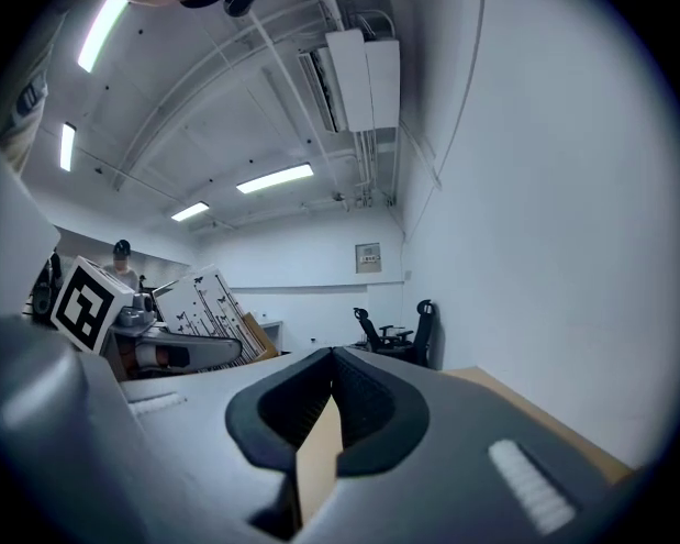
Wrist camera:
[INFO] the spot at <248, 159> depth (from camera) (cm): 213
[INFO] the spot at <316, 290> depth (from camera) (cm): 318
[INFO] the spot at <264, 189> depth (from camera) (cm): 276
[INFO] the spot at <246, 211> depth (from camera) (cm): 329
